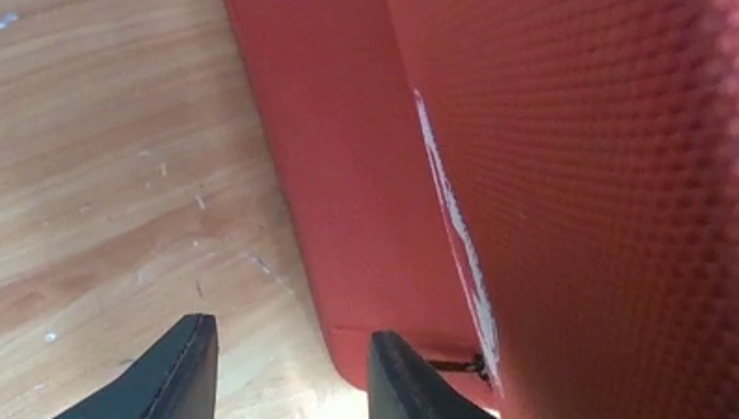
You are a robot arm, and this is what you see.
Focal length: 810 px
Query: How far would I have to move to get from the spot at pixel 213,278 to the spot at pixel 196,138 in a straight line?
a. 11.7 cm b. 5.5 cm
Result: b
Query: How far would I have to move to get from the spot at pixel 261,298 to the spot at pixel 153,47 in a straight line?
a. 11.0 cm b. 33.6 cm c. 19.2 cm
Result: a
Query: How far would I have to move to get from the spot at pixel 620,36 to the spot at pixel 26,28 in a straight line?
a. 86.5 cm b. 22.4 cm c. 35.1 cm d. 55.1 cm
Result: b
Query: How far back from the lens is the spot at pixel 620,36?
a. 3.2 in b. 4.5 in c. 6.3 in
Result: a
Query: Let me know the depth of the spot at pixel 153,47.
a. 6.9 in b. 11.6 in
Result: b
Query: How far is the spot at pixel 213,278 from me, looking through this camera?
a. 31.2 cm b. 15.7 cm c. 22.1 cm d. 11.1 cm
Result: a
